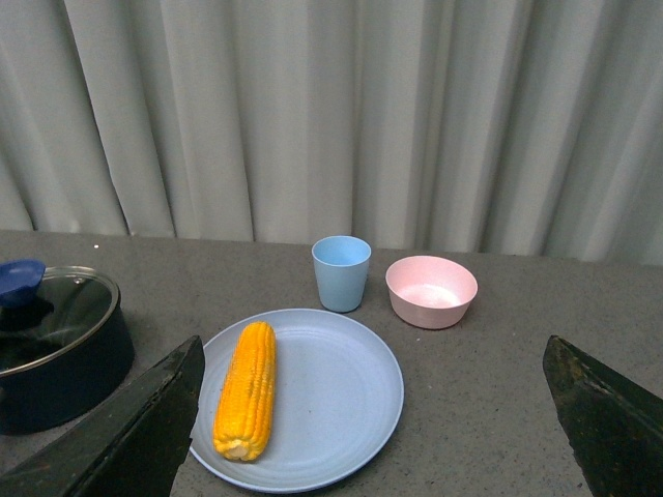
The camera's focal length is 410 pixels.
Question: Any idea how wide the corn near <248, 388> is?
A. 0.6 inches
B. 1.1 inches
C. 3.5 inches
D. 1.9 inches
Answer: D.

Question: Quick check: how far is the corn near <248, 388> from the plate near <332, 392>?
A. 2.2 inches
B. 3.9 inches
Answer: B.

